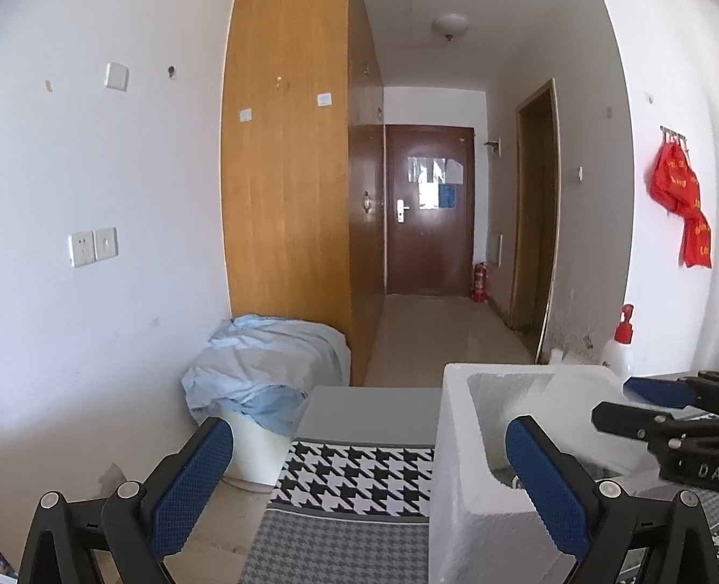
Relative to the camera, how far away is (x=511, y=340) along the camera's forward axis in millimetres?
2581

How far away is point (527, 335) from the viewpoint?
258.2 centimetres

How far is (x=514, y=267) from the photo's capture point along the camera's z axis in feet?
8.928

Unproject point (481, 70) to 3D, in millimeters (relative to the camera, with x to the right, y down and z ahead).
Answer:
(1216, -2318, 2680)

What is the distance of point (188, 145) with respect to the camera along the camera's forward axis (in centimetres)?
110.0

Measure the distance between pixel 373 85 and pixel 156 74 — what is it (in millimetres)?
1829

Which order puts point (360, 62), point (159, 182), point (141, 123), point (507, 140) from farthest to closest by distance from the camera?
point (507, 140)
point (360, 62)
point (159, 182)
point (141, 123)

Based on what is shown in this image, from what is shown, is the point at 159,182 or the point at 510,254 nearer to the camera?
the point at 159,182

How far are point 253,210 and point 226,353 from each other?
2.066 ft

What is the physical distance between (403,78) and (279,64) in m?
2.528

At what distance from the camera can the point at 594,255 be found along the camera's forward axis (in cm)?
143.9

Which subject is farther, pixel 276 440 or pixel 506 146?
pixel 506 146

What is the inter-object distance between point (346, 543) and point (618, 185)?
172.0 centimetres

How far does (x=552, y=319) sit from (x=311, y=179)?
175.0 cm

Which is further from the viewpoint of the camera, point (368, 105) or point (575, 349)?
point (368, 105)

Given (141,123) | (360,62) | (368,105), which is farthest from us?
(368,105)

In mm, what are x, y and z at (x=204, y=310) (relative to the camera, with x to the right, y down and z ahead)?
(-658, 66, 1299)

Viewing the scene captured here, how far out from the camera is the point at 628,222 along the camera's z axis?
1.113 meters

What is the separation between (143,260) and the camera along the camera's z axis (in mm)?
922

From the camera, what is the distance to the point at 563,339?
1789 mm

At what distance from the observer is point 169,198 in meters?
1.034

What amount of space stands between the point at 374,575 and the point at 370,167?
223.0cm

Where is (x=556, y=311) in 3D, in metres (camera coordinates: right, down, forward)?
(1.297, 0.102, 1.911)
